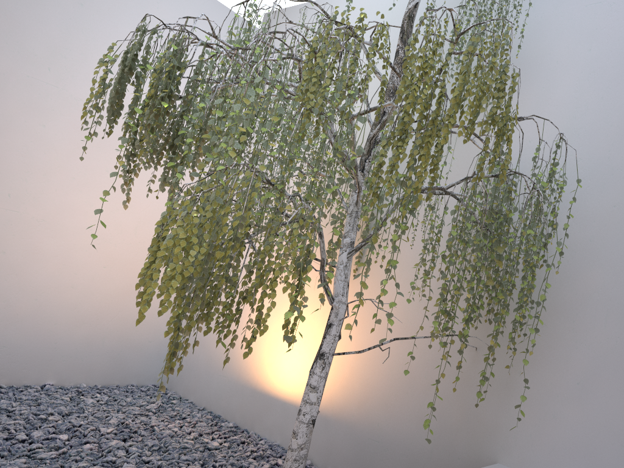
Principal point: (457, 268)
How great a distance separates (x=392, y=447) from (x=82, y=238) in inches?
110

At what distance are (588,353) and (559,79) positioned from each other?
1.51 meters

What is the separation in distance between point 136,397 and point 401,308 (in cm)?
230

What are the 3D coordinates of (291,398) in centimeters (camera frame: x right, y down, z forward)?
(-109, 87, 346)

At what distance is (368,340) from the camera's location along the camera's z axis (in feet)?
10.5

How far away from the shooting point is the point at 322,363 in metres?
2.61

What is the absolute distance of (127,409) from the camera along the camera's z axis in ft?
11.4

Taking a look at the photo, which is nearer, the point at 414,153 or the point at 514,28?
the point at 414,153

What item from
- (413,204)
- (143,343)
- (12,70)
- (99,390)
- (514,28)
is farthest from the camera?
(143,343)

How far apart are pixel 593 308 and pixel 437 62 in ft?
4.43

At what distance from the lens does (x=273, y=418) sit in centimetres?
351

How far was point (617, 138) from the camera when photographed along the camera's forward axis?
259 centimetres

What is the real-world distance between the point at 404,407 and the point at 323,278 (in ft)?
3.09

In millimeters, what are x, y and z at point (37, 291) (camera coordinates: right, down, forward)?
(-2894, 159, 3544)

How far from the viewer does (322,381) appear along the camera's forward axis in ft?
8.56

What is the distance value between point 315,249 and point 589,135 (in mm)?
2016

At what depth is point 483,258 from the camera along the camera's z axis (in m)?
2.17

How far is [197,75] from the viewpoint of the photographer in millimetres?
2165

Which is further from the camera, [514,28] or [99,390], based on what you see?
[99,390]

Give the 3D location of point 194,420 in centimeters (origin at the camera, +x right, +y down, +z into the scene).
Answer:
(-180, 105, 357)

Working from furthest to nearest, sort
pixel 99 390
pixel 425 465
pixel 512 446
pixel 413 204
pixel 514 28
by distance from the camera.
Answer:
pixel 99 390 → pixel 514 28 → pixel 425 465 → pixel 512 446 → pixel 413 204

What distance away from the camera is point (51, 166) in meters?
3.51

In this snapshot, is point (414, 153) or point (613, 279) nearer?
point (414, 153)
